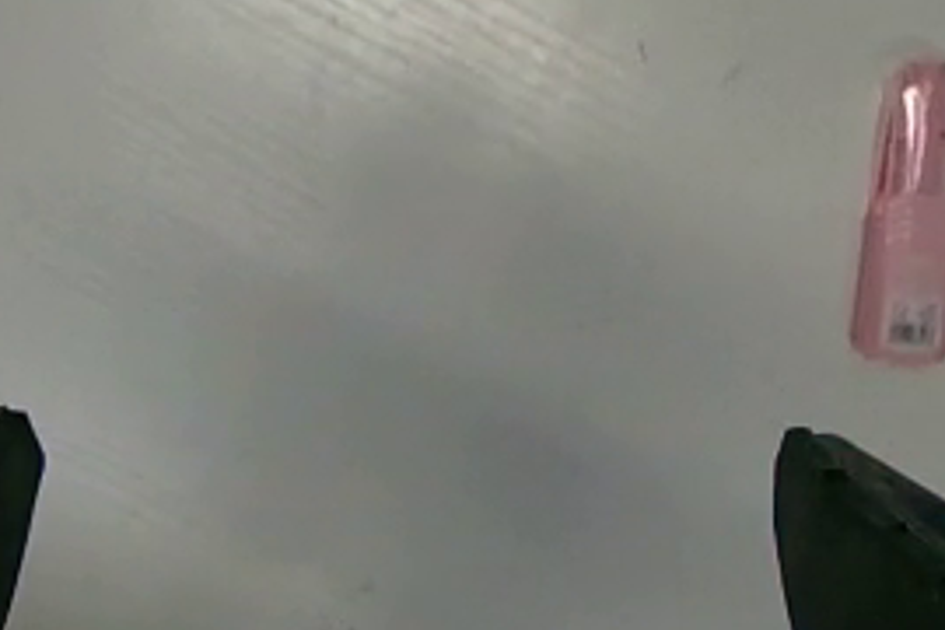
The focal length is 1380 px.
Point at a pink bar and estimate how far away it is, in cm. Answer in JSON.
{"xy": [908, 285], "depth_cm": 38.2}
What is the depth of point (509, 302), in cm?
39.3
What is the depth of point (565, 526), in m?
0.403
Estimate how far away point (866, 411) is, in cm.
39.8
